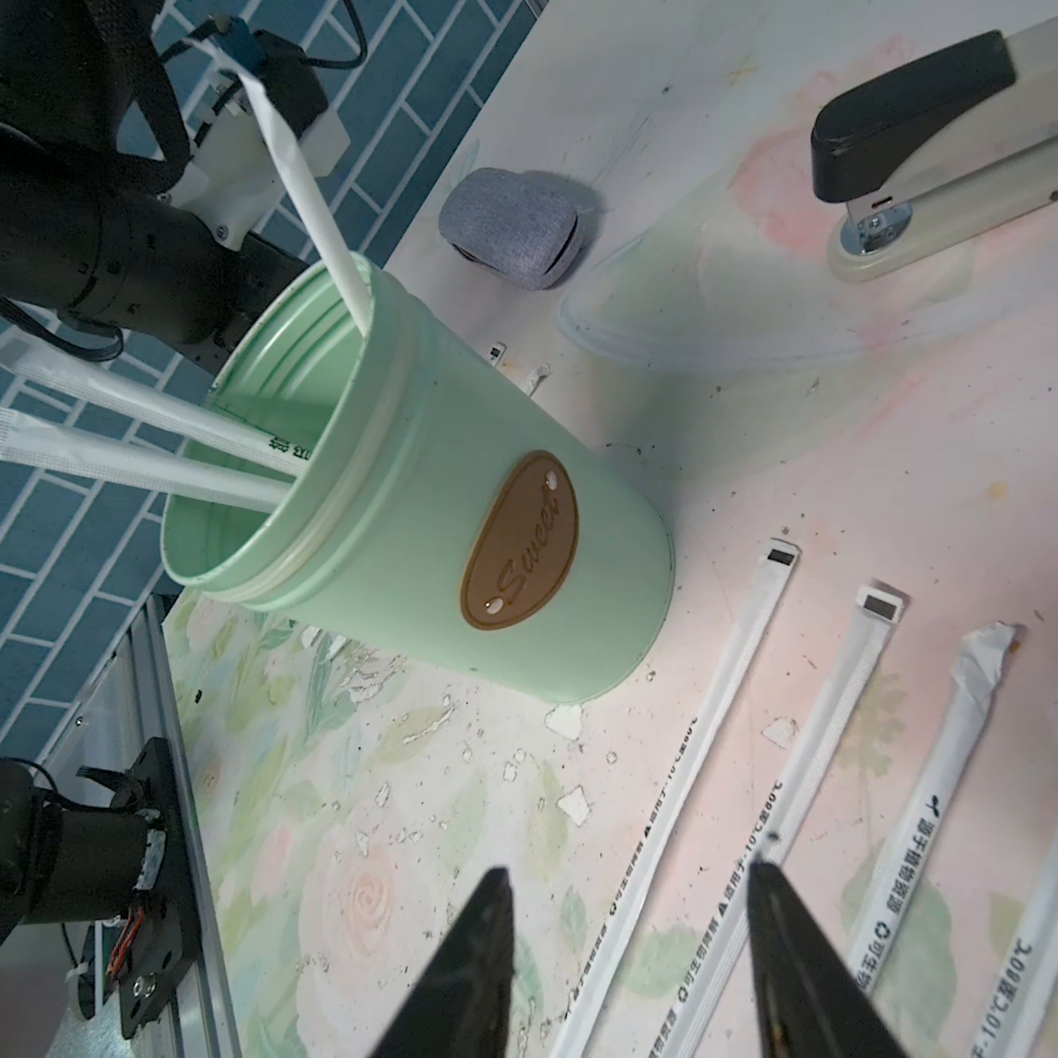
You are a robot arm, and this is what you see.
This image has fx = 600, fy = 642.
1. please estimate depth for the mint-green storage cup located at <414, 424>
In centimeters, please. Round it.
I'd say 16 centimeters.
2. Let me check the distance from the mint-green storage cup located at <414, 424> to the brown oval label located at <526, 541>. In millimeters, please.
Best guess: 51 millimeters.
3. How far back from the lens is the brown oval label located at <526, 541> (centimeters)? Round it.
Its depth is about 19 centimeters.
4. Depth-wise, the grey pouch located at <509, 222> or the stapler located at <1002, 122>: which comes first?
It looks like the stapler is nearer.
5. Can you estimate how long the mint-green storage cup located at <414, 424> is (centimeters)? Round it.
Probably 19 centimeters.
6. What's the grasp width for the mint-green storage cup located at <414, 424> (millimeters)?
About 91 millimeters across.
